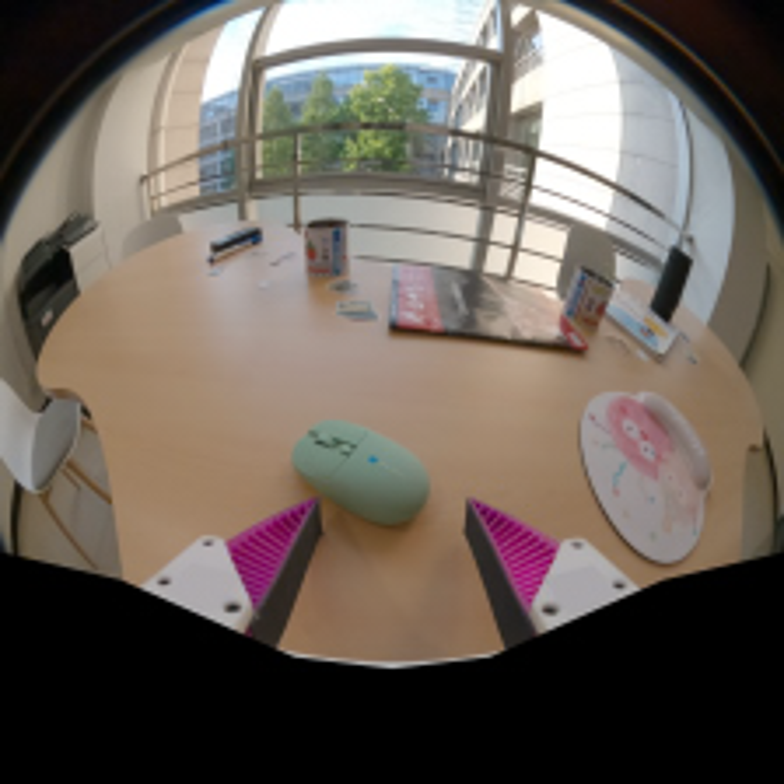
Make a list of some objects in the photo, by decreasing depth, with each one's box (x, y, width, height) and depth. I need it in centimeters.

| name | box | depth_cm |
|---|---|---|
| white chair | [556, 224, 60, 74] | 110.4 |
| black stapler | [210, 228, 52, 34] | 58.8 |
| printed paper cup | [304, 220, 46, 56] | 43.6 |
| magazine | [388, 262, 200, 88] | 41.1 |
| small card | [336, 301, 42, 21] | 39.1 |
| green computer mouse | [294, 420, 136, 105] | 19.0 |

